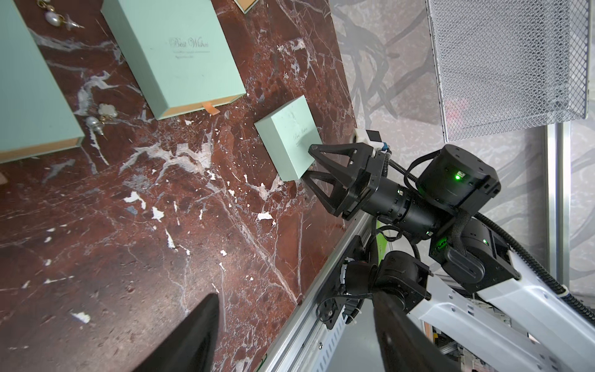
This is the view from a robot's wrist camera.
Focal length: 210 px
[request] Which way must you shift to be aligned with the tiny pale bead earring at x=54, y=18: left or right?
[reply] left
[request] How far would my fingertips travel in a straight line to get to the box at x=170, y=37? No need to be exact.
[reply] about 22 cm
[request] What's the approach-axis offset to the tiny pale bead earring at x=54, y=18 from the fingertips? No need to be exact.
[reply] about 12 cm
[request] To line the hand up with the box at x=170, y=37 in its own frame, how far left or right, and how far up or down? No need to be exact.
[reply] left: 11 cm / up: 11 cm
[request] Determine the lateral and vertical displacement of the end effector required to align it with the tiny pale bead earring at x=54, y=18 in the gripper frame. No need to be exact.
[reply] left: 18 cm / up: 12 cm
